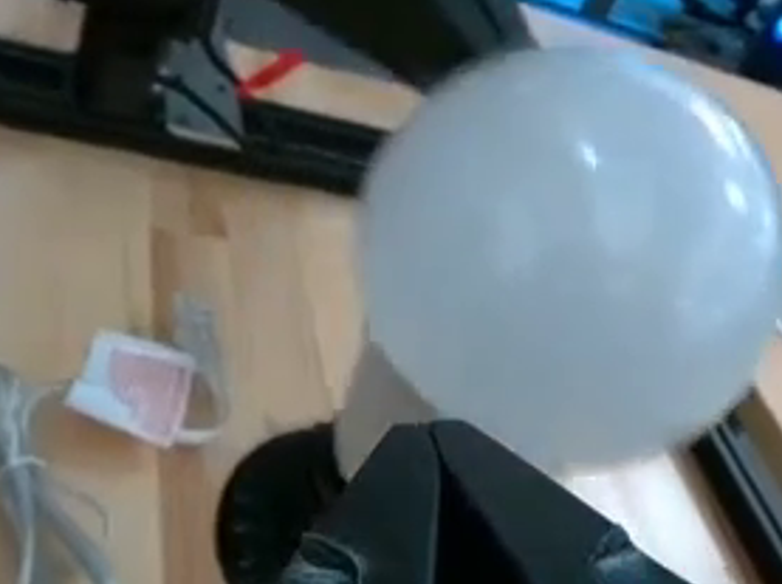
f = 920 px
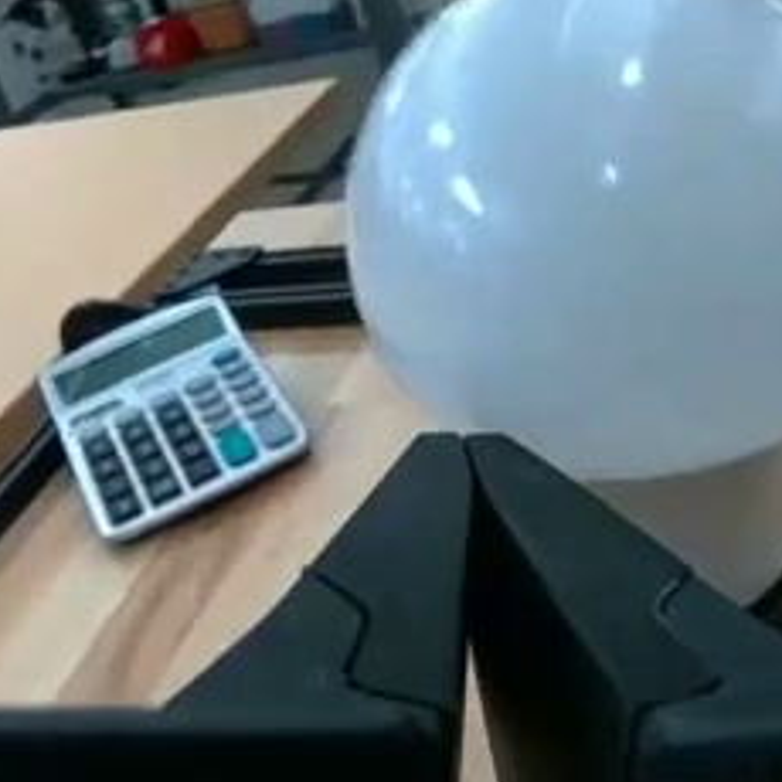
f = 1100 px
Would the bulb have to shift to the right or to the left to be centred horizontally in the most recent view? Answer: Left
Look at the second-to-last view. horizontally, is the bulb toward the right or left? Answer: Right
